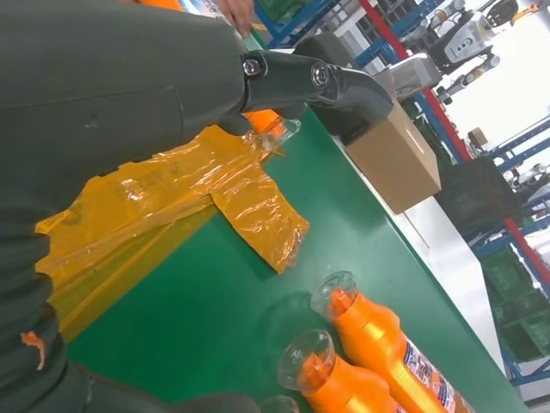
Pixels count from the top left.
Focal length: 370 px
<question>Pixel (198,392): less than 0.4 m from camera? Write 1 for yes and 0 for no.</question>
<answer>1</answer>
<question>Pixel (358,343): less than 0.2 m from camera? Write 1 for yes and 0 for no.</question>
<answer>0</answer>
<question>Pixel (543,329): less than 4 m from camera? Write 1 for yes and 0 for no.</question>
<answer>1</answer>
